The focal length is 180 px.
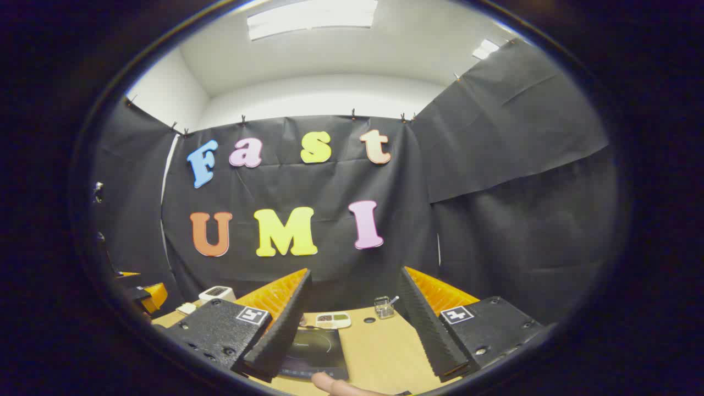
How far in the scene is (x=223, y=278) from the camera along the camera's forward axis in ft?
2.546

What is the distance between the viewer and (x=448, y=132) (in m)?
0.861

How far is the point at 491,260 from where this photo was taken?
0.580m

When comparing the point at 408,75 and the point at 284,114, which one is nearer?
the point at 284,114

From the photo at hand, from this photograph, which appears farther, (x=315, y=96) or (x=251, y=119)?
(x=315, y=96)

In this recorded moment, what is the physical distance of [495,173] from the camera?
0.586 m

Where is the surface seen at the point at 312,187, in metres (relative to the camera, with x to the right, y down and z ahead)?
(-0.249, -0.098, 1.042)

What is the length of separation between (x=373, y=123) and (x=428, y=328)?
139.7 cm

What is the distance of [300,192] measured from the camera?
102.0 centimetres

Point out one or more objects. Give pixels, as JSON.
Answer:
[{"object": "induction cooktop", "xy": [314, 347]}]

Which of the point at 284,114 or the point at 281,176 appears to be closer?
the point at 281,176

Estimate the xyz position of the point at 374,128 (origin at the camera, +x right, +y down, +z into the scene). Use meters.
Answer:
(0.152, -0.621, 1.215)

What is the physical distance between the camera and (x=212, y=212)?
84.7cm

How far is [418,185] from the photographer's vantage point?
1085mm

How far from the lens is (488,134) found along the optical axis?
0.592 m

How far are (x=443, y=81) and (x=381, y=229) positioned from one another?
285.1cm

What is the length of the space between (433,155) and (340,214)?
723 millimetres

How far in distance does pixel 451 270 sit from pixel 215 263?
142.5 centimetres
